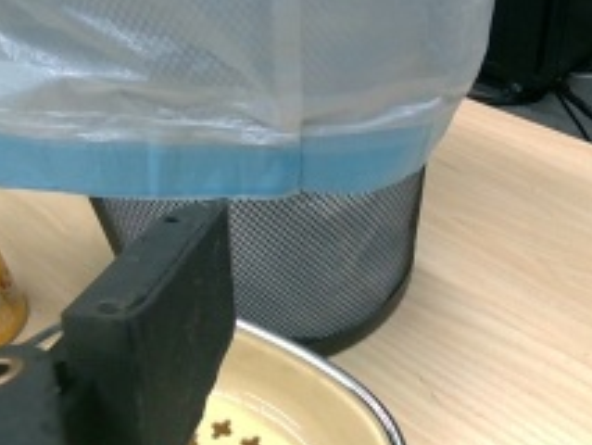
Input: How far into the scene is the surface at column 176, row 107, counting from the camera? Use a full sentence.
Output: The estimated depth of the surface at column 176, row 107 from the camera is 9.2 inches.
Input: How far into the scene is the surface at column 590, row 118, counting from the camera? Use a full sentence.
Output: The estimated depth of the surface at column 590, row 118 from the camera is 66.3 inches.
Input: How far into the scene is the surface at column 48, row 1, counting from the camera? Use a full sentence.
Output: The estimated depth of the surface at column 48, row 1 from the camera is 8.6 inches.
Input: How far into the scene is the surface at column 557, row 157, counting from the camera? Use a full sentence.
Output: The estimated depth of the surface at column 557, row 157 from the camera is 19.9 inches.
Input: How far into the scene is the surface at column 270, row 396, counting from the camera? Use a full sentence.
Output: The estimated depth of the surface at column 270, row 396 from the camera is 8.4 inches.
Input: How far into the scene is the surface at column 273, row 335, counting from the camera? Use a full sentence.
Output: The estimated depth of the surface at column 273, row 335 from the camera is 8.3 inches.
